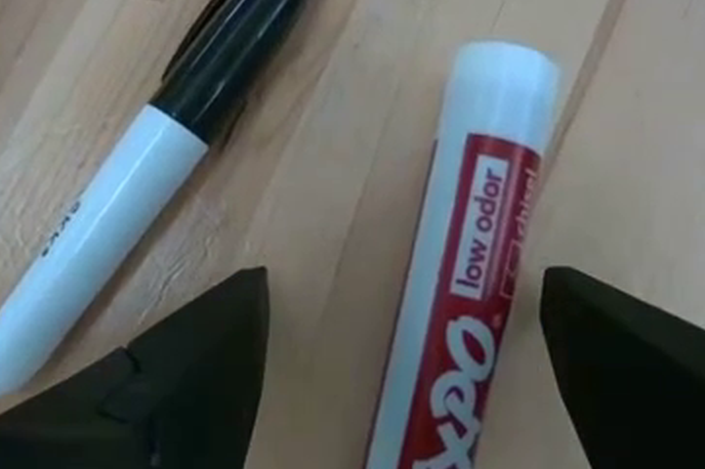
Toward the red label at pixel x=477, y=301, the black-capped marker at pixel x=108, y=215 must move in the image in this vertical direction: down.
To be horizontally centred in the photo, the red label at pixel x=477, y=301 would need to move left.
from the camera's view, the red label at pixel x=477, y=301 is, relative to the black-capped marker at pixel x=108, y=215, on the right.
